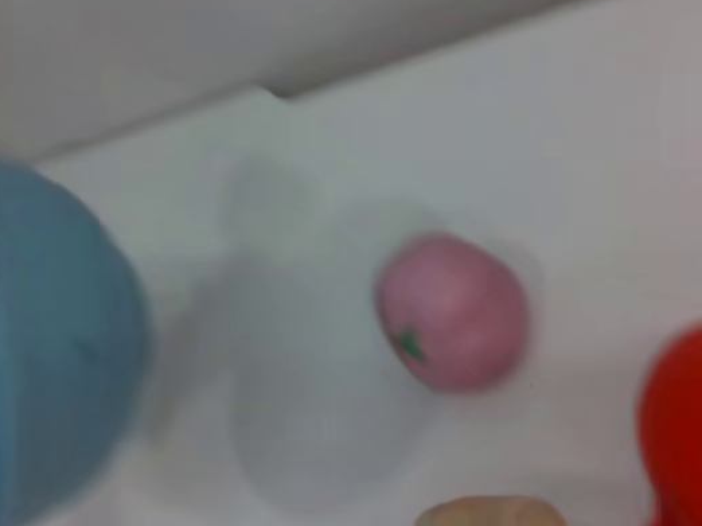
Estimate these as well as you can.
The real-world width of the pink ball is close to 6.1 cm.
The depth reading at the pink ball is 30.8 cm.
